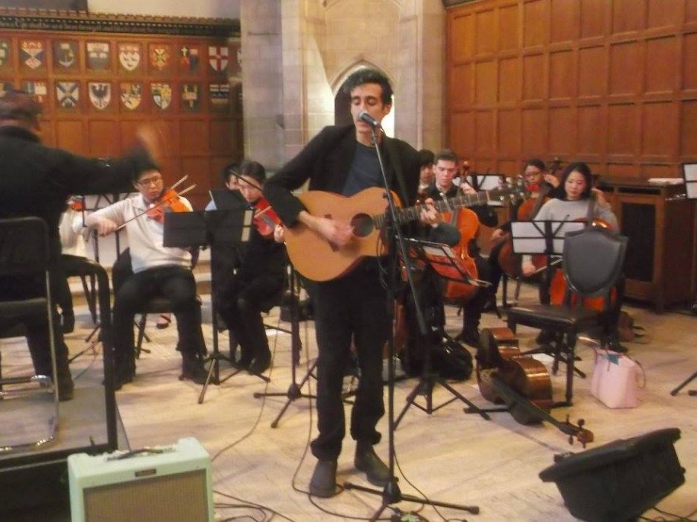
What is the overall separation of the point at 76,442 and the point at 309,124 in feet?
24.5

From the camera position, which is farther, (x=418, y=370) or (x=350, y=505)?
(x=418, y=370)

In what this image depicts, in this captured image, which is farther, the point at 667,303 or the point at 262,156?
the point at 262,156

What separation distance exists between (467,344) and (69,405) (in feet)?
11.1

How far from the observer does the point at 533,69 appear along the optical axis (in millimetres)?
8983

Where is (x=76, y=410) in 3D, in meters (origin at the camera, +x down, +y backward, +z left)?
(0.65, -3.53, 1.18)

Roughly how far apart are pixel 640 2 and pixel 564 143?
63.1 inches

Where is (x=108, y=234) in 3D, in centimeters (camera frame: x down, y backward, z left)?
(-17, -528, 156)

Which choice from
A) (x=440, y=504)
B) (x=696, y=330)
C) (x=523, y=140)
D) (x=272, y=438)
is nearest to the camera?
(x=440, y=504)

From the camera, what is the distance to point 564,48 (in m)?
8.56

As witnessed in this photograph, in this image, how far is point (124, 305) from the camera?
5.23m

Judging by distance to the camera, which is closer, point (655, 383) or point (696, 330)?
point (655, 383)

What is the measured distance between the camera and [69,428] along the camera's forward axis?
3.31m

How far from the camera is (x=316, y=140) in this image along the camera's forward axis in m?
3.41

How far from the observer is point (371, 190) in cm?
336

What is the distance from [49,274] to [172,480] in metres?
1.11

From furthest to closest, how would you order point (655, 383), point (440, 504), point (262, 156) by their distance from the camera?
1. point (262, 156)
2. point (655, 383)
3. point (440, 504)

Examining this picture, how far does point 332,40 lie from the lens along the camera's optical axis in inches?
403

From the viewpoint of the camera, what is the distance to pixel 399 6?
1015 centimetres

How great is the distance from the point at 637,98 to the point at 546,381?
425 cm

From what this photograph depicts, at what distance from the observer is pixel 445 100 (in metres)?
10.2

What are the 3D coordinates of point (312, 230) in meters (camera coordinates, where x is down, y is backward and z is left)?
(-0.13, -3.48, 0.15)

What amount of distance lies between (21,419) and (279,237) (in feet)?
6.46
